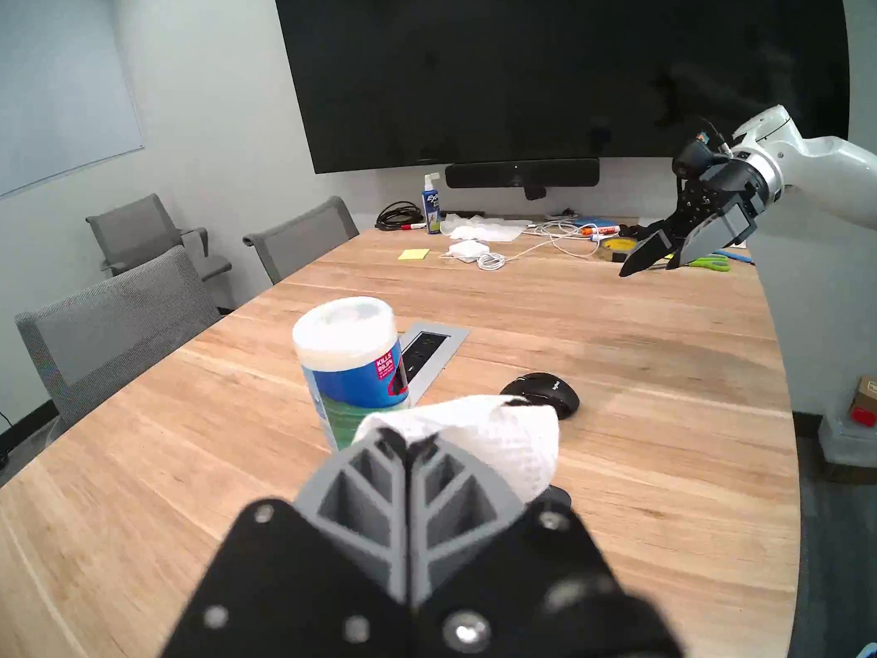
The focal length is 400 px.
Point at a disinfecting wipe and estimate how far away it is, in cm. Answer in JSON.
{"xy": [347, 343], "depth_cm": 37.4}
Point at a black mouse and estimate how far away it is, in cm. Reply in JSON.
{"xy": [542, 389], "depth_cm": 53.3}
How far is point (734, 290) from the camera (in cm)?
73.9
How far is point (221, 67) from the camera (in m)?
1.68
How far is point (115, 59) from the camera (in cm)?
198.5
